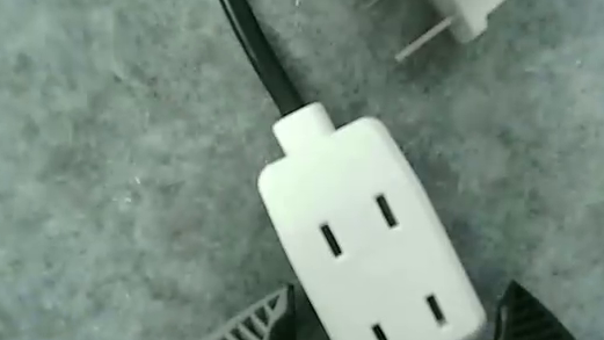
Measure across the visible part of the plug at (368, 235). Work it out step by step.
Physical size ≈ 2.4 cm
Edges: (297, 272), (431, 203)
Size in the image = √((431 − 297)² + (272 − 203)²) = 151 px
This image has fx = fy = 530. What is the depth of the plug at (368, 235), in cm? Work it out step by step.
Distance from the camera = focal length × physical size ÷ size in the image = 530 × 2.4 ÷ 151 = 8.4 cm
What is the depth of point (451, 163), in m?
0.100
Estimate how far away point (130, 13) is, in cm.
8.8
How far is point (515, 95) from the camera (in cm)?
10.0
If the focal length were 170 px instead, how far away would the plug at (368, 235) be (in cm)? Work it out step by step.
Distance from the camera = focal length × physical size ÷ size in the image = 170 × 2.4 ÷ 151 = 2.7 cm
